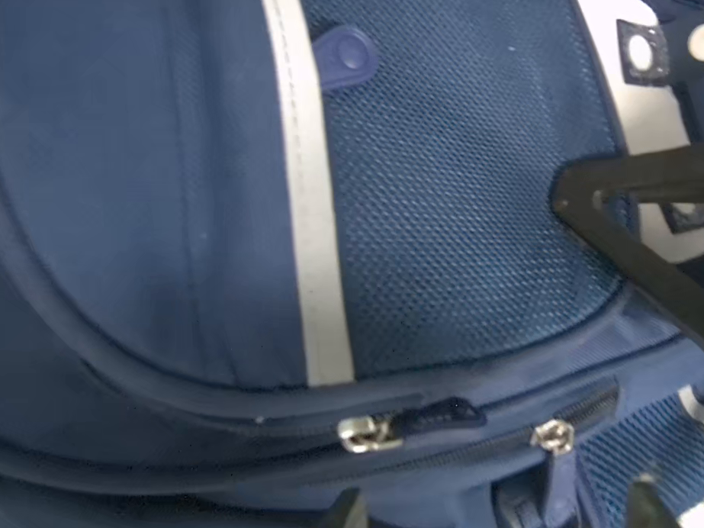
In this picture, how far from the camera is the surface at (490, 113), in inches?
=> Around 5.8 in.
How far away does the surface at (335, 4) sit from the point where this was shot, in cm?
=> 13.6 cm.
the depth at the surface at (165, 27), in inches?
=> 4.6 in or so.
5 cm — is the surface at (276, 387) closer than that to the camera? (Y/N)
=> N
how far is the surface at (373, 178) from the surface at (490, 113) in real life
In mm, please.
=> That's roughly 46 mm.
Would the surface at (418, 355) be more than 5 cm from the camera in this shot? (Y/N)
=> Y
